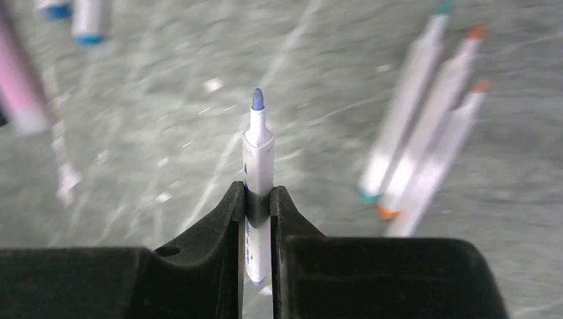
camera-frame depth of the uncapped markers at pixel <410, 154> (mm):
179
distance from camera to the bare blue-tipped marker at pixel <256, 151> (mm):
121
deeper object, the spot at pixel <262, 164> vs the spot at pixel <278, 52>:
spot at pixel <278, 52>
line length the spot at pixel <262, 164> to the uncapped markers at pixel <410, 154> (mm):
95
